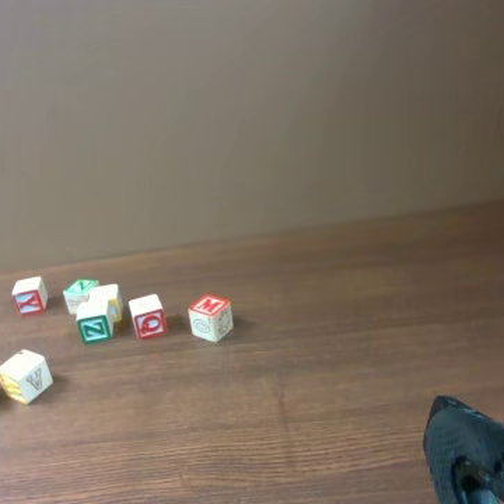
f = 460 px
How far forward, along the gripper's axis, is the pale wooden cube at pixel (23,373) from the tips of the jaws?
0.227 meters
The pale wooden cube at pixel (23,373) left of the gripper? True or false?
true
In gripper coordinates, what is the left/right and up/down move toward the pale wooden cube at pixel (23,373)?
left: 0.154 meters / down: 0.177 meters
